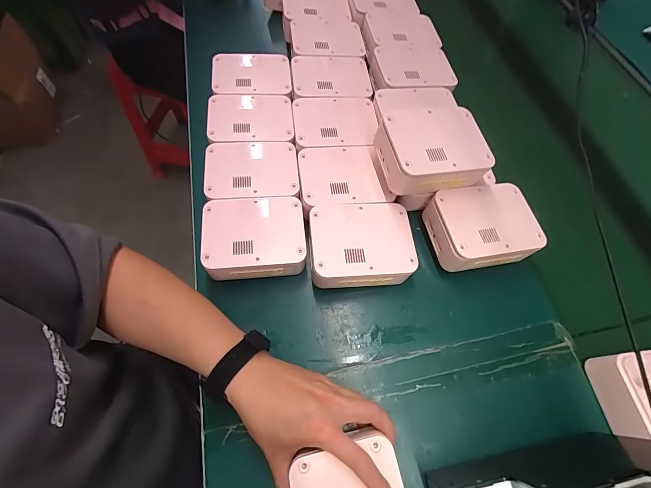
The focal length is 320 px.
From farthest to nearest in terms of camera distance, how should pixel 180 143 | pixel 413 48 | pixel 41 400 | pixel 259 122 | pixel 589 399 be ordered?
pixel 180 143
pixel 413 48
pixel 259 122
pixel 589 399
pixel 41 400

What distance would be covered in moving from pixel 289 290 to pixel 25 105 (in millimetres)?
1587

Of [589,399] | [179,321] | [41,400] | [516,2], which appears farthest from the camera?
[516,2]

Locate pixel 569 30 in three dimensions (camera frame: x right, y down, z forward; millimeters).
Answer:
(546, -477, 724)

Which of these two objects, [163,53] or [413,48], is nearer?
[413,48]

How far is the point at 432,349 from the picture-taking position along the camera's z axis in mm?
393

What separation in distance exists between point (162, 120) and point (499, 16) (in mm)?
1047

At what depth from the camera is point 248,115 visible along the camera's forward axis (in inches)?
19.60

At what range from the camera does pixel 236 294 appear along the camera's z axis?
0.426 meters

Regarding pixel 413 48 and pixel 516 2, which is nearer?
pixel 413 48

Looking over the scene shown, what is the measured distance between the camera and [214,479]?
34.0 centimetres

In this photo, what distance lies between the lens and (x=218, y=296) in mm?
420

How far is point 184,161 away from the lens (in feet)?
4.301

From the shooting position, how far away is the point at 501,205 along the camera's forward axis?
1.363 ft

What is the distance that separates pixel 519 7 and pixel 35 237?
1.100 meters

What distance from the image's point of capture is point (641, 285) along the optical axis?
1.446ft

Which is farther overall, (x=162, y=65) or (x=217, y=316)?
(x=162, y=65)

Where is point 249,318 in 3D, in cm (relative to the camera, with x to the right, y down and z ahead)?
(-9.7, 9.5, 41.4)

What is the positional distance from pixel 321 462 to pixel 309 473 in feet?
0.045

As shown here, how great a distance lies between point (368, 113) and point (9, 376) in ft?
1.608

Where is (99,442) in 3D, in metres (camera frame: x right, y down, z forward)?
(-0.191, 0.168, 0.275)

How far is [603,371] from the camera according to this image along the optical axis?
35.8 cm

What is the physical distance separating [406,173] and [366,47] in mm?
343
